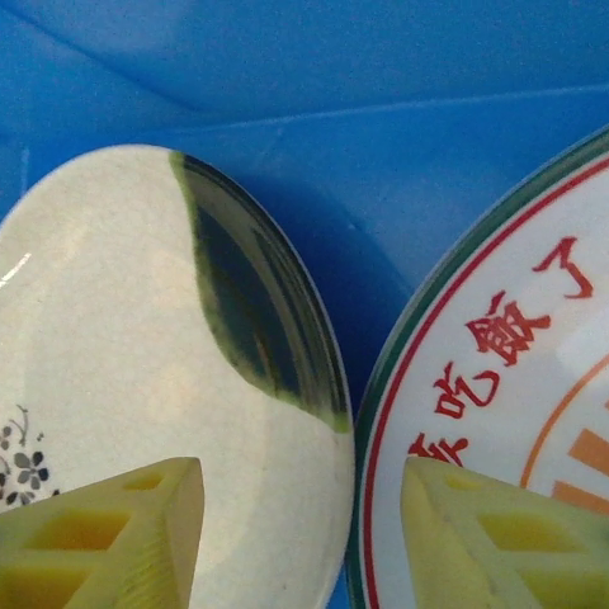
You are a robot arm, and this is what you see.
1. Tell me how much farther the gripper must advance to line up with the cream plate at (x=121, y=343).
0.057 m along the approach axis.
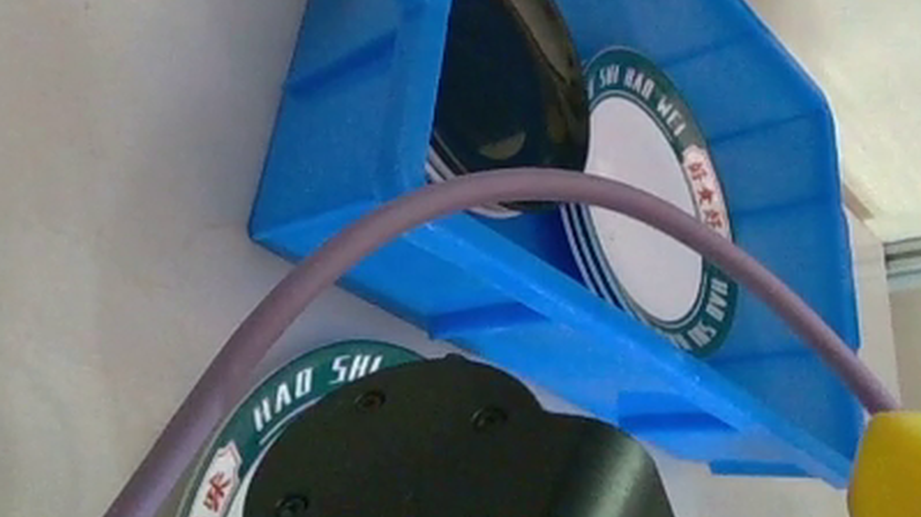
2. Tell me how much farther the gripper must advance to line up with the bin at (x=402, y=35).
0.219 m along the approach axis.
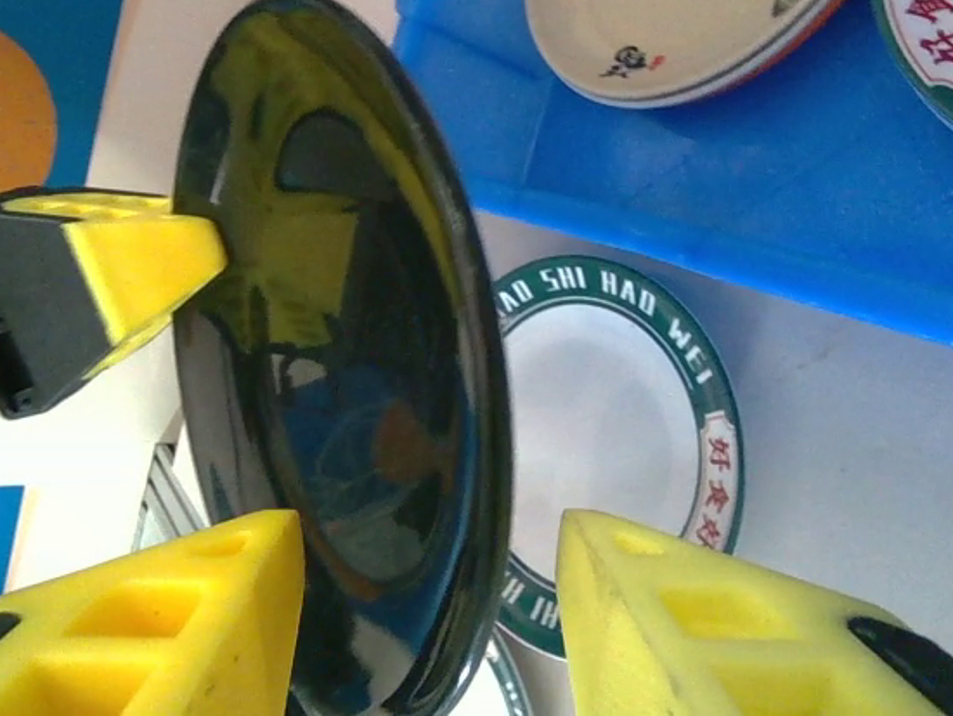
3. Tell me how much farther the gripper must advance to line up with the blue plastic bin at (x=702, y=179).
0.211 m along the approach axis.
